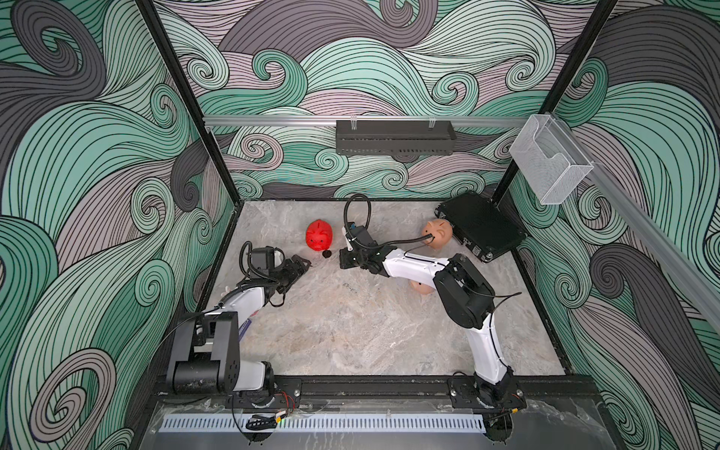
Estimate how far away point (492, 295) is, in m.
0.57
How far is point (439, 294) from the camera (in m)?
0.56
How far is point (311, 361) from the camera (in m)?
0.81
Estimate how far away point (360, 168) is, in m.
1.16
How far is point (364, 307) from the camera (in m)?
0.92
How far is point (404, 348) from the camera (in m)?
0.83
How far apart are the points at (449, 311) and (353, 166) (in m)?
0.74
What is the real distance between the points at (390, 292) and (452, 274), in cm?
39.8
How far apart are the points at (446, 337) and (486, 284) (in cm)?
36.5
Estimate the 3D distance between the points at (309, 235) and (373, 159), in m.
0.41
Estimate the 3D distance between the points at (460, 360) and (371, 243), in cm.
44.1
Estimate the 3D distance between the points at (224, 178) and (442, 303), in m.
1.00
